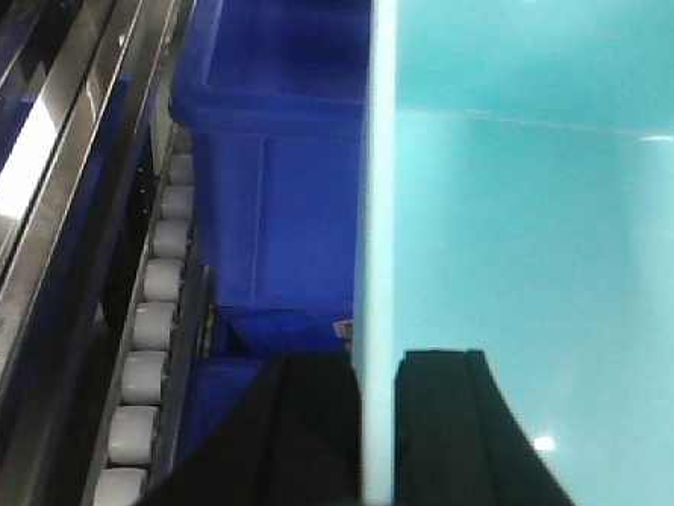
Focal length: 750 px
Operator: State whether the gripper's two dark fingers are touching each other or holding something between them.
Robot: They are holding the thin edge of a teal object between them.
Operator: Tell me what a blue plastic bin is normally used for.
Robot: Storing and carrying items
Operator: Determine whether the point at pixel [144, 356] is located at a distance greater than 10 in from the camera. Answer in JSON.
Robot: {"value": true}
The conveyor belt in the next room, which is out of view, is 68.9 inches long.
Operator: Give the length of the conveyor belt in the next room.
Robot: The conveyor belt in the next room is 68.9 inches long.
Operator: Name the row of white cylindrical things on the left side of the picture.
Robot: Rollers
